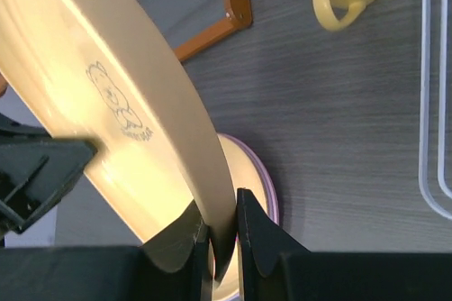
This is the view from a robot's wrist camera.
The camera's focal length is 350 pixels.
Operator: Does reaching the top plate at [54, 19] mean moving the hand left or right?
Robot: Easy: left.
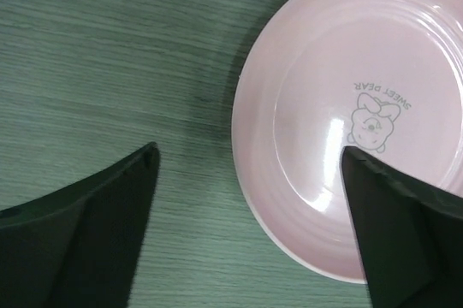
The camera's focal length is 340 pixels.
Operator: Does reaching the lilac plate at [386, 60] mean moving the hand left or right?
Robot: Easy: right.
